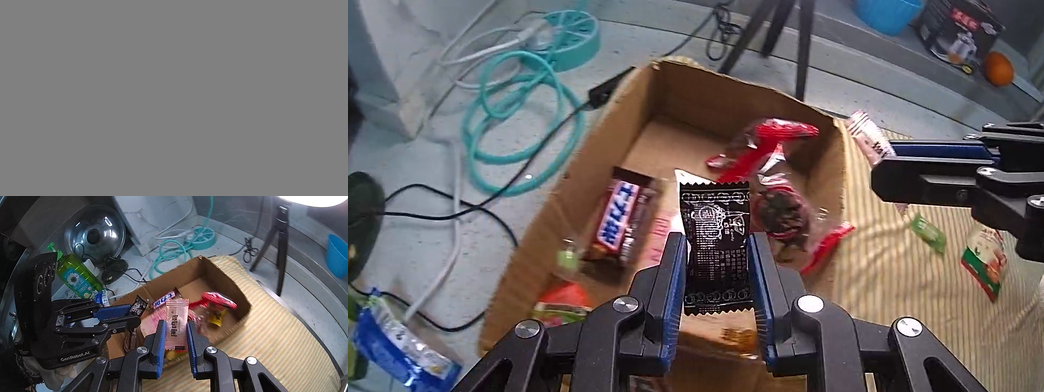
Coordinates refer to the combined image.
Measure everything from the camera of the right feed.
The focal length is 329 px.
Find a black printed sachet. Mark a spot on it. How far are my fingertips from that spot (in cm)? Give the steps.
Where the fingertips would meet: pixel (717, 242), depth ≈ 13.1 cm
Black printed sachet: pixel (717, 237), depth ≈ 12.0 cm
Forward = object depth - fingertip depth = 12.0 - 13.1 = -1.1 cm
Right of the fingertips ≈ 0.0 cm
Down from the fingertips ≈ -0.5 cm
Straight-line distance = √(forward² + right² + down²) = √((-1.1)² + 0.0² + (-0.5)²) = 1.2 cm
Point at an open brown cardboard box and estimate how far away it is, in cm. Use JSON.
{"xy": [670, 101], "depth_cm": 29.0}
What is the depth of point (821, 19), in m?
0.42
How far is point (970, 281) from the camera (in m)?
0.25
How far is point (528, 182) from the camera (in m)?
0.27
